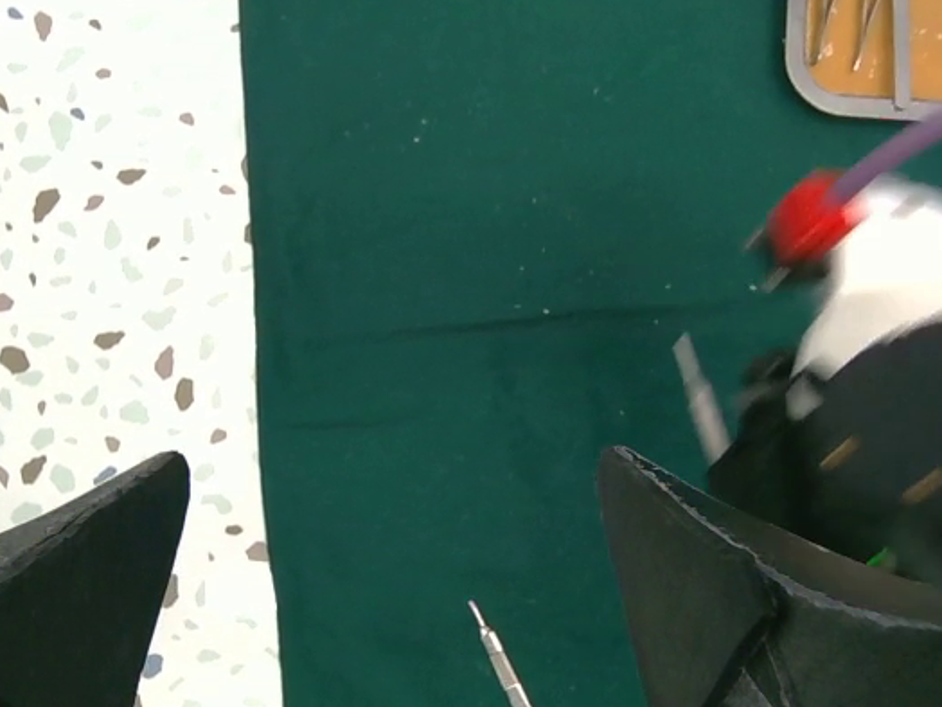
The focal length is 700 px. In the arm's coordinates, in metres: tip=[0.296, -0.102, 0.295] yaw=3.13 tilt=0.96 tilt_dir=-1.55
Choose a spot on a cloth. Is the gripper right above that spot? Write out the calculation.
Cloth: pixel (531, 125)
Going straight down, the gripper lands at: (430, 437)
Gap right in the picture ~ 0.064 m
Gap up in the picture ~ 0.198 m
Picture right, in the arm's axes = (cos(yaw), sin(yaw)) = (cos(3.13), sin(3.13)) = (-1.000, 0.012)
Picture up, in the arm's axes = (-sin(yaw), cos(yaw)) = (-0.012, -1.000)
Move = gap right * picture right + gap up * picture up = 0.064 * (-1.000, 0.012) + 0.198 * (-0.012, -1.000) = (-0.066, -0.197) m
New position = tip + move = (0.296, -0.102) + (-0.066, -0.197) = (0.230, -0.299) m
Length of the move = sqrt((-0.066)**2 + (-0.197)**2) = 0.208 m
Lined up (within 0.02 m)? 0.208 >= 0.02, so no
